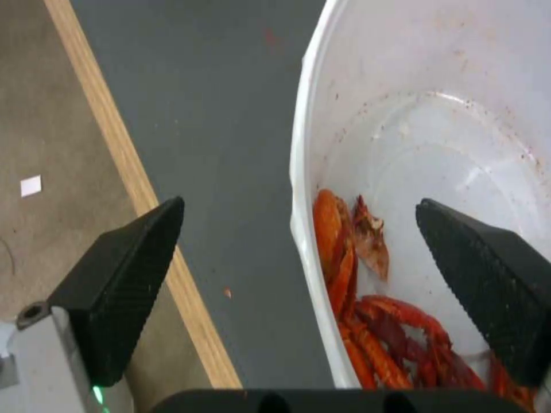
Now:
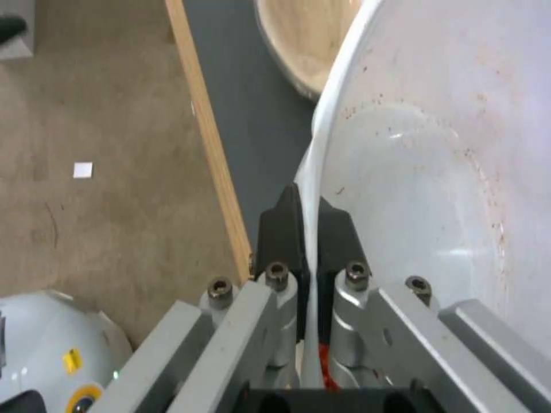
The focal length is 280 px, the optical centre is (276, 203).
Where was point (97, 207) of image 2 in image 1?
[53, 220]
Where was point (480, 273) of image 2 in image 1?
out of view
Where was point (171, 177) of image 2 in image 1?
hidden
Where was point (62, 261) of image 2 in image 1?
[24, 286]
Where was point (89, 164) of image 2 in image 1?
[37, 178]
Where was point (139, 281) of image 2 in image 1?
hidden
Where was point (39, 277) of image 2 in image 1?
[1, 311]
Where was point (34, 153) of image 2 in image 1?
out of view
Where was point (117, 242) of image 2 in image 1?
[81, 250]
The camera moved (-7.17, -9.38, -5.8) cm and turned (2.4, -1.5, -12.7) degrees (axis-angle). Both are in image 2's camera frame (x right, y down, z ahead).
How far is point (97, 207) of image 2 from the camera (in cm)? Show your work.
Match in image 1: (53, 220)
Lens distortion: small
With the camera's turn undone = (53, 220) rotated by (-2.4, 1.5, 12.7) degrees = (65, 184)
Parallax in x = 65 - 97 = -32 px
Pixels from centre = 65 - 276 = -211 px
Depth = (focal length · move right - pixels from centre · move ahead) / parallax = (280 · (-7.17) - (-211) · (-5.8)) / (-32) = (-2007.6 - 1223.8) / (-32) = -3231.4 / (-32) = 101.0 cm
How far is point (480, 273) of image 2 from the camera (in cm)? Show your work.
Match in image 1: out of view, so can't triangulate
Depth by eye ≈ 18.6 cm
